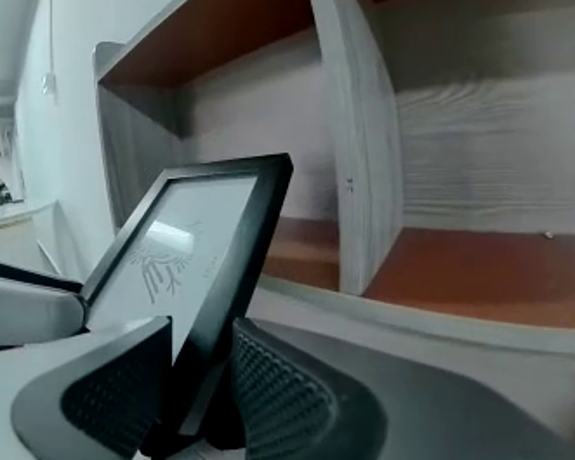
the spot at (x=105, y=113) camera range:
261 mm
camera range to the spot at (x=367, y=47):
144 mm
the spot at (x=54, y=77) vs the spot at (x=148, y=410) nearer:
the spot at (x=148, y=410)
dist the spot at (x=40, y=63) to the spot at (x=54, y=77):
512 mm
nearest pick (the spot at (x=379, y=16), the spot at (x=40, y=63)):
the spot at (x=379, y=16)
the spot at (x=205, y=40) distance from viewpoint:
217 mm
